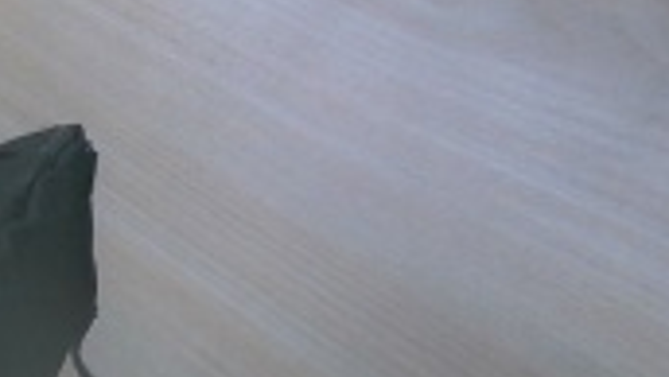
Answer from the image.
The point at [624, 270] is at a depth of 186 millimeters.
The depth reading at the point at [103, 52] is 229 millimeters.
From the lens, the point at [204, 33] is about 223 millimeters away.
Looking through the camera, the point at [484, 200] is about 196 millimeters away.
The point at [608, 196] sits 190 millimeters from the camera.
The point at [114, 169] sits 220 millimeters from the camera.
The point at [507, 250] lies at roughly 193 millimeters from the camera.
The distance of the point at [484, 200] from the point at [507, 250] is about 13 millimeters.
